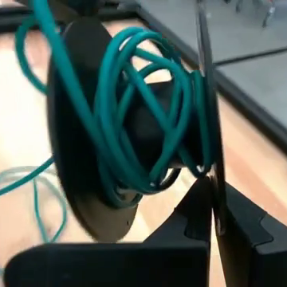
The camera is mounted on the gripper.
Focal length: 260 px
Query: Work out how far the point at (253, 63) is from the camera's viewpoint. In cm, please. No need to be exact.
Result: 198
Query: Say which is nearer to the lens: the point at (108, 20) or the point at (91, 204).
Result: point at (91, 204)
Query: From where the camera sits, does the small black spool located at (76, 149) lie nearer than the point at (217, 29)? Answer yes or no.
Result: yes
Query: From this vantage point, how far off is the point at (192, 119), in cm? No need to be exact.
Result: 9
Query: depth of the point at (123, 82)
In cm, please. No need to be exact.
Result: 9
